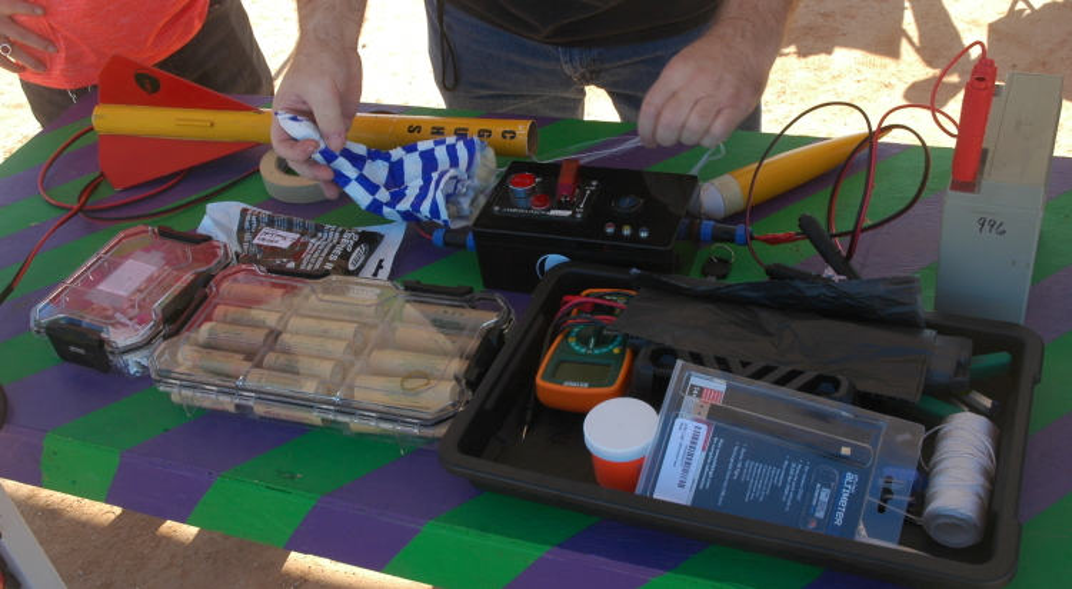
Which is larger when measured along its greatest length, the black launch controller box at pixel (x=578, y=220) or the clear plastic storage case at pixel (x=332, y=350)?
the clear plastic storage case
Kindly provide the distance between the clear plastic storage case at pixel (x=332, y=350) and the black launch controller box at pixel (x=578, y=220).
8.8 inches
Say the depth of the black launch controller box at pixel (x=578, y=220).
36.5 inches
